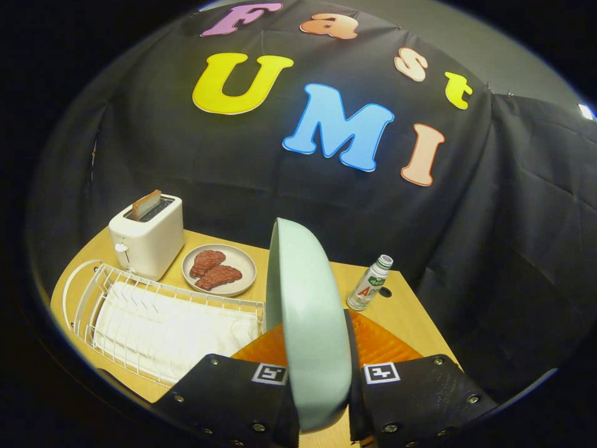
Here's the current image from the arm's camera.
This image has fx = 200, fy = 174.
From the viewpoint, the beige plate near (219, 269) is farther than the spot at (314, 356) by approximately 43.8 cm.
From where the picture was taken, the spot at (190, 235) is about 64.0 cm away.
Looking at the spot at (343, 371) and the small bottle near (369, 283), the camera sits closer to the spot at (343, 371).
